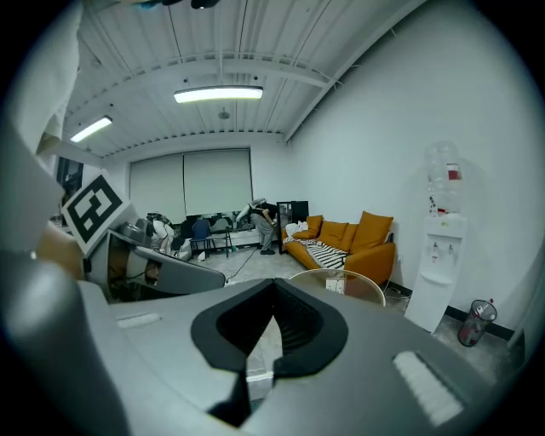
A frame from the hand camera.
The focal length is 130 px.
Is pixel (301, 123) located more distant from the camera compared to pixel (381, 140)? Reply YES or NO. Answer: YES
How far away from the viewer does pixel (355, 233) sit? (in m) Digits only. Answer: 1.30
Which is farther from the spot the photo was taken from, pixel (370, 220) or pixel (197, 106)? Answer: pixel (197, 106)
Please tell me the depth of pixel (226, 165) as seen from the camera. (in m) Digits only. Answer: 2.96
